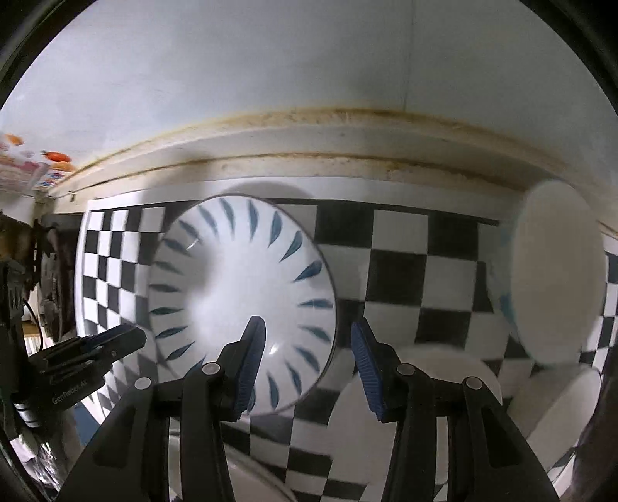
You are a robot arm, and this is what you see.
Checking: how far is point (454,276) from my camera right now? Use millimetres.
~163 mm
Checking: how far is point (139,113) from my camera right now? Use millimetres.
~129 mm
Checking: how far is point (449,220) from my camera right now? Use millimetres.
~165 mm
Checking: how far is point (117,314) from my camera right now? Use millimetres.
~265 mm
